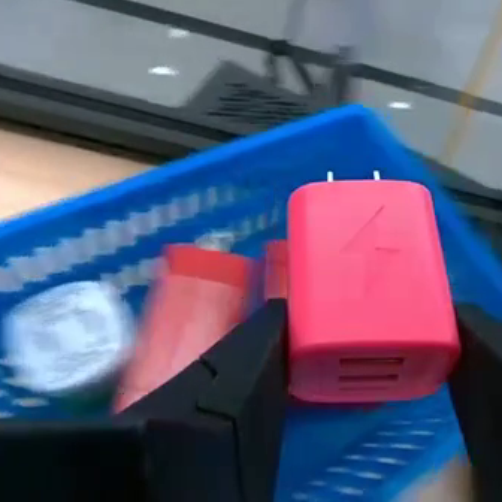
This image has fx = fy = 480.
From the camera's viewpoint, the closer of the red block and the tray is the red block.
Physically, the red block is about 47 mm in length.
The physical width of the red block comes out to 30 mm.
